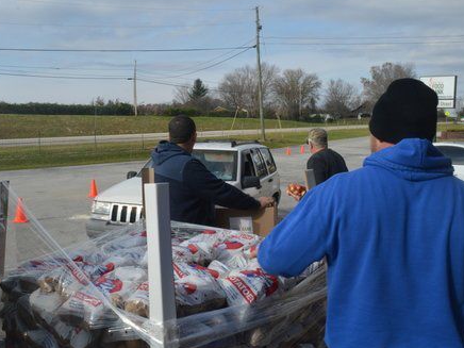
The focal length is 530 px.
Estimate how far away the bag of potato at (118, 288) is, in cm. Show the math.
Edges: (142, 268), (112, 302)
True size ≈ 21.8 cm
Size in the image = √((142 − 112)² + (302 − 268)²) = 45 px
Depth = focal length × true size ÷ size in the image = 530 × 21.8 ÷ 45 = 256.8 cm
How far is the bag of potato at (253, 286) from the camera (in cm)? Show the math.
Edges: (227, 300), (279, 278)
True size ≈ 27.3 cm
Size in the image = √((279 − 227)² + (300 − 278)²) = 56 px
Depth = focal length × true size ÷ size in the image = 530 × 27.3 ÷ 56 = 258.4 cm
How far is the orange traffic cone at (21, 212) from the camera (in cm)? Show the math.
Edges: (20, 199), (15, 223)
True size ≈ 14.4 cm
Size in the image = √((20 − 15)² + (223 − 199)²) = 25 px
Depth = focal length × true size ÷ size in the image = 530 × 14.4 ÷ 25 = 305.3 cm
